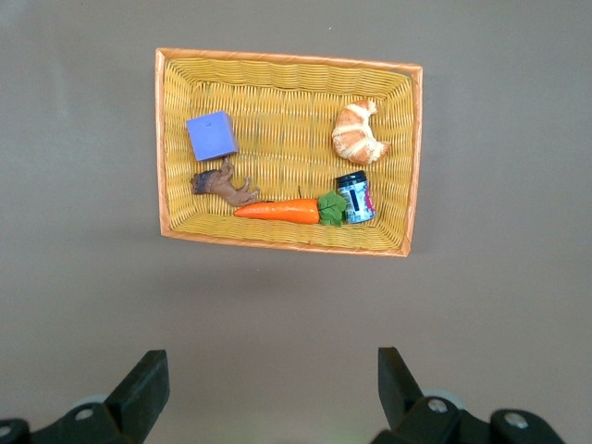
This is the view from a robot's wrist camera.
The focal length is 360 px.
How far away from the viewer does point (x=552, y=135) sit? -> Around 58.4 cm.
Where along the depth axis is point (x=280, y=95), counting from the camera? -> Around 59.1 cm.
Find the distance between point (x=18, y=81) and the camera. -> Around 60.8 cm.
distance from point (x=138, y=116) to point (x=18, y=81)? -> Around 21.3 cm.
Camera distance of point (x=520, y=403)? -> Around 65.0 cm.
